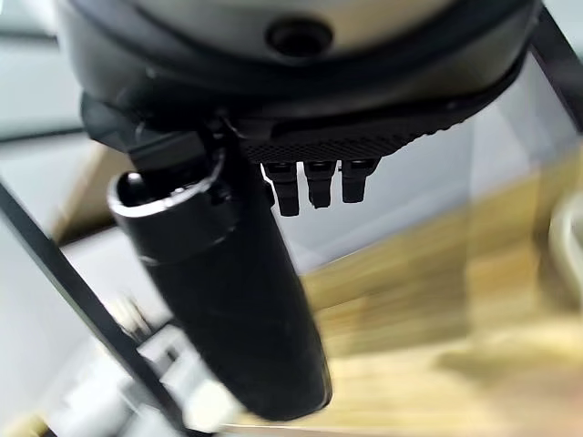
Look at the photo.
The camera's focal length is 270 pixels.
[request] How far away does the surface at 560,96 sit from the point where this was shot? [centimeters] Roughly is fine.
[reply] 28cm
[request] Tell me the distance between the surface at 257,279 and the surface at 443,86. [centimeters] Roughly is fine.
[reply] 5cm
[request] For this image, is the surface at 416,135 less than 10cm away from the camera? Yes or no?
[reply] Yes
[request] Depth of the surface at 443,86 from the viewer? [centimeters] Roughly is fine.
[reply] 5cm
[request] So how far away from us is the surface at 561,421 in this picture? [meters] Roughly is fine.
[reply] 0.17m
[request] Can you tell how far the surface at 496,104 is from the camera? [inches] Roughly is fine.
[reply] 12in
